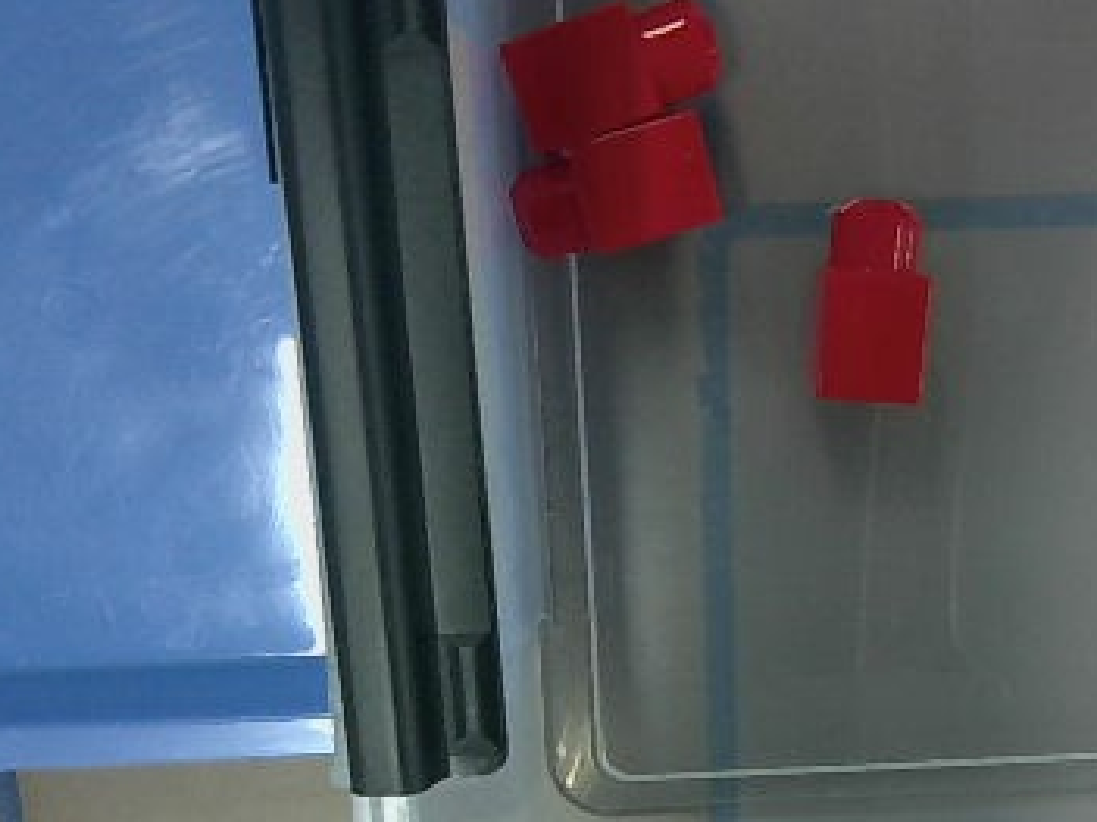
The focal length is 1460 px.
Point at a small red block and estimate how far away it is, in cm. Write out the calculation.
Position in the image: (636, 189)
Edges: (520, 221), (711, 162)
Size in the image = sqrt((711 - 520)**2 + (221 - 162)**2) = 200 px
True size ~ 5.8 cm
Distance from the camera = focal length * true size / size in the image = 1460 * 5.8 / 200 = 42.3 cm
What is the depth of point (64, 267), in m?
0.453
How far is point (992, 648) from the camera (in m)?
0.489
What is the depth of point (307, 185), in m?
0.269
